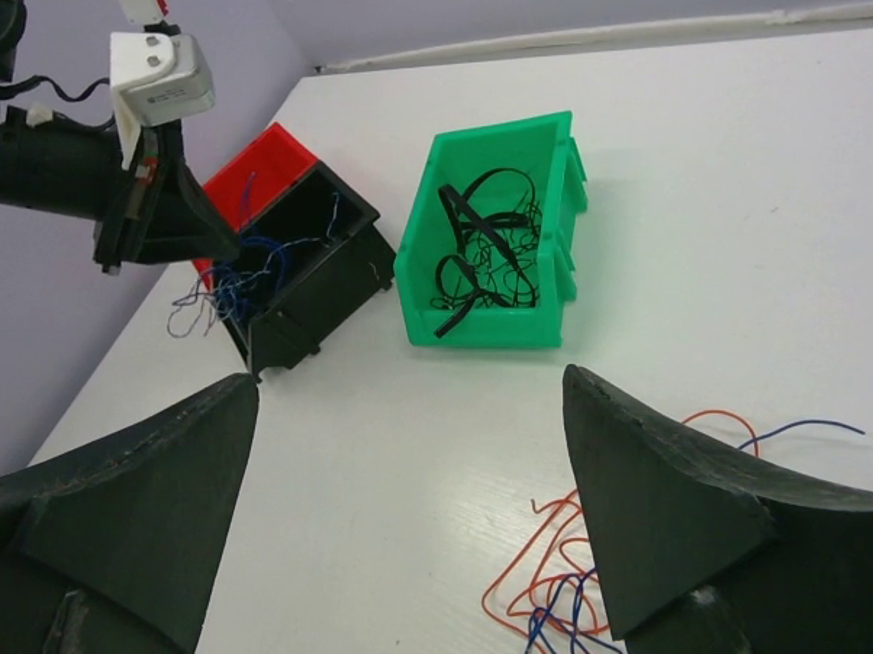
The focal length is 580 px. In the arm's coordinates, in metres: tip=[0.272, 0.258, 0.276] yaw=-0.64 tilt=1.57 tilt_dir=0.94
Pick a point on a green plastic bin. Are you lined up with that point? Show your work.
Green plastic bin: at (538, 147)
Going straight down, the gripper lands at: (613, 596)
Error right in the image ≈ 0.021 m, after correcting for the viewing angle (in raw pixels, the point is left of the landing spot)
Error up in the image ≈ 0.315 m
Image right, in the arm's axes = (cos(yaw), sin(yaw)) = (cos(-0.64), sin(-0.64)) = (0.802, -0.597)
Image up, in the arm's axes = (-sin(yaw), cos(yaw)) = (0.597, 0.802)
Move = error right × image right + error up × image up = 0.021 × (0.802, -0.597) + 0.315 × (0.597, 0.802) = (0.205, 0.240) m
New position = tip + move = (0.272, 0.258) + (0.205, 0.240) = (0.477, 0.498) m
Distance to move = √(0.205² + 0.240²) = 0.316 m
Lined up (within 0.02 m)? 0.316 ≥ 0.02, so no
